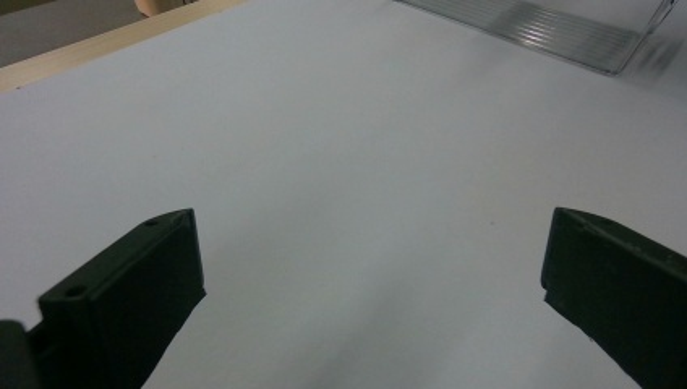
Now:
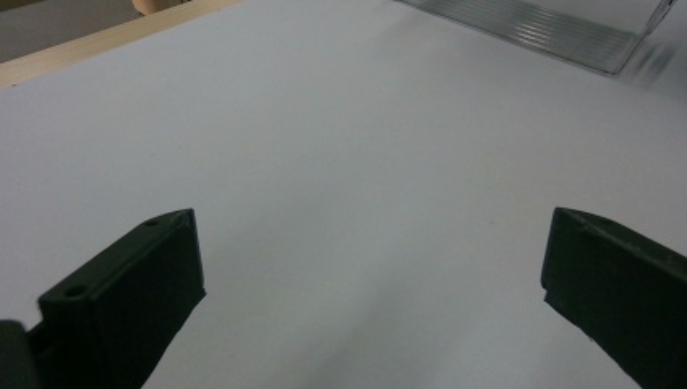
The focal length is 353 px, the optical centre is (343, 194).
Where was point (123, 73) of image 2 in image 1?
[126, 75]
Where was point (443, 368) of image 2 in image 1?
[443, 368]
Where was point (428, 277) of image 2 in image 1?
[428, 278]
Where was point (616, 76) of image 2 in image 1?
[618, 76]
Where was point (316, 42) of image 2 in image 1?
[317, 43]
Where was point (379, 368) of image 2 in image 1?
[379, 368]
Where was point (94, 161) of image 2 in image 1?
[97, 162]
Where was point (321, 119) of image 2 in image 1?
[322, 119]
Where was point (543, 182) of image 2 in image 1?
[544, 182]
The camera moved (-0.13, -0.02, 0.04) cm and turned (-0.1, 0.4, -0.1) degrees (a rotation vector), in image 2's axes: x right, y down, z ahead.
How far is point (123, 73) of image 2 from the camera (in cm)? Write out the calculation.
Match in image 1: (126, 75)
Lens distortion: small
Without the rotation = (126, 75) rotated by (0.1, -0.4, 0.1) degrees = (123, 73)
Disparity in x = 123 − 123 = 0 px, too small to triangulate
Depth by eye ≈ 30.1 cm
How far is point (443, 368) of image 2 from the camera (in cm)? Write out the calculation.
Match in image 1: (443, 368)
Lens distortion: small
Without the rotation = (443, 368) rotated by (0.1, -0.4, 0.1) degrees = (440, 367)
Disparity in x = 440 − 443 = -3 px, too small to triangulate
Depth by eye ≈ 15.6 cm
